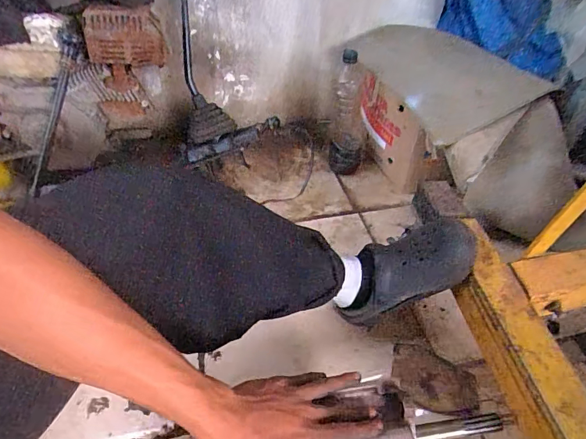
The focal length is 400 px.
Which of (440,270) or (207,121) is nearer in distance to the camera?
(440,270)

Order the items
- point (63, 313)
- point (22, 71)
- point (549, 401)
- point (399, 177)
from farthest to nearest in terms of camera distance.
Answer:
point (399, 177) → point (22, 71) → point (549, 401) → point (63, 313)

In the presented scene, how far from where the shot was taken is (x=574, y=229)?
1002 mm

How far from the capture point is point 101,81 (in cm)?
80.1

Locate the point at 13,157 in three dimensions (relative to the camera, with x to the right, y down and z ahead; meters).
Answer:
(-0.567, -0.126, 0.806)

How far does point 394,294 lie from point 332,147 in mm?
500

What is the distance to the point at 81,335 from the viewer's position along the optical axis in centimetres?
27.8

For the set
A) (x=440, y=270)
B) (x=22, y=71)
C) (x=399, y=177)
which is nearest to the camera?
(x=440, y=270)

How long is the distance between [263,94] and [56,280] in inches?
38.44

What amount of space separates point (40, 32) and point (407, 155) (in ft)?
2.619

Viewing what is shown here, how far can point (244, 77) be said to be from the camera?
111.4 cm

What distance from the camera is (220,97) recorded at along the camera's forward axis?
1.118 meters

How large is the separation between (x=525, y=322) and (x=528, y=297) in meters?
0.057

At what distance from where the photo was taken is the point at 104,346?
0.952 feet

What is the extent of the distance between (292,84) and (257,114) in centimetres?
13.4

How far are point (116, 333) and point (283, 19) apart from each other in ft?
3.292

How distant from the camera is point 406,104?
880 millimetres

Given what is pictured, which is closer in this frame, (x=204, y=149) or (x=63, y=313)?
(x=63, y=313)

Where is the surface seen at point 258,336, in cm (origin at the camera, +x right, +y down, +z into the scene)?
(-6.1, 20.6, 69.9)

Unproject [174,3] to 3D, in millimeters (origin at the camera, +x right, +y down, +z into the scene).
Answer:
(-274, -498, 916)

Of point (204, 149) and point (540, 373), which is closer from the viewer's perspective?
point (540, 373)

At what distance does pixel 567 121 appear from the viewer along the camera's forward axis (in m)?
1.085

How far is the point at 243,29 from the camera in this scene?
106.9 cm
